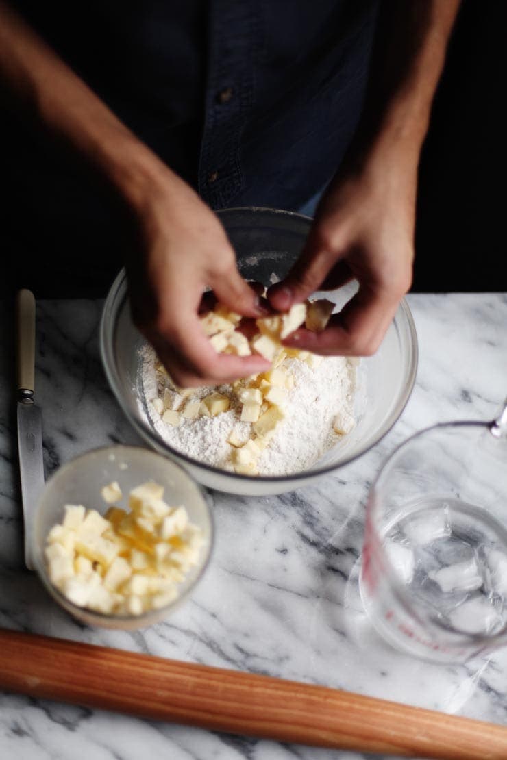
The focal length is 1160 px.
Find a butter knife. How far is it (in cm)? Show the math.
Pixel: (27, 416)
Edge pixels: (25, 291), (32, 569)
Apparent size = √((32 - 25)² + (569 - 291)²) = 278 px
Physical size ≈ 22.5 cm
Depth = focal length · physical size / apparent size = 1160 · 22.5 / 278 = 93.9 cm
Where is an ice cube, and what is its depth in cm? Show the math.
Pixel: (428, 526)
Edge pixels: (404, 533), (450, 519)
Apparent size = √((450 - 404)² + (533 - 519)²) = 48 px
Physical size ≈ 3.9 cm
Depth = focal length · physical size / apparent size = 1160 · 3.9 / 48 = 94.2 cm
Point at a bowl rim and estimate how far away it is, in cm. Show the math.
Pixel: (176, 454)
Edge pixels: (101, 350), (400, 413)
Apparent size = √((400 - 101)² + (413 - 350)²) = 306 px
Physical size ≈ 23.4 cm
Depth = focal length · physical size / apparent size = 1160 · 23.4 / 306 = 88.7 cm
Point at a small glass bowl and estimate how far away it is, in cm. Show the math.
Pixel: (89, 496)
Edge pixels: (109, 626), (124, 447)
Apparent size = √((124 - 109)² + (626 - 447)²) = 180 px
Physical size ≈ 13.4 cm
Depth = focal length · physical size / apparent size = 1160 · 13.4 / 180 = 86.4 cm
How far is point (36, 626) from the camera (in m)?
0.88
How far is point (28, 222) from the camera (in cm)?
107.8
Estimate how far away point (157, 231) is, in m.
0.78
